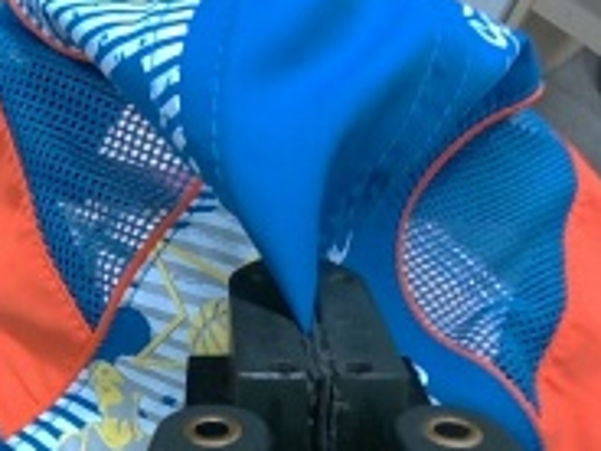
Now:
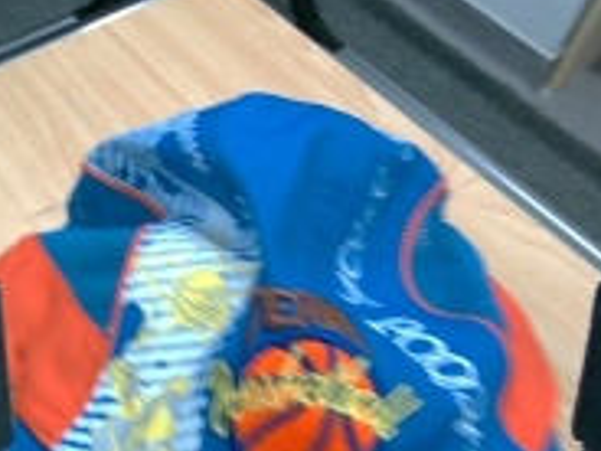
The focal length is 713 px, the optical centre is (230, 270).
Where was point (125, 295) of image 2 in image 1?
moved
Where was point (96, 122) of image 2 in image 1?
hidden
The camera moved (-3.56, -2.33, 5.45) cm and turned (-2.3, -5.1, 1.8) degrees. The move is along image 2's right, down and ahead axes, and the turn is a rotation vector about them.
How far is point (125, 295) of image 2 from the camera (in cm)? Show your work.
In image 1: it moved, so can't triangulate
Depth ≈ 18.0 cm
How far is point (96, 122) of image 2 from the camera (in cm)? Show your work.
In image 1: hidden, so can't triangulate
Depth ≈ 54.6 cm
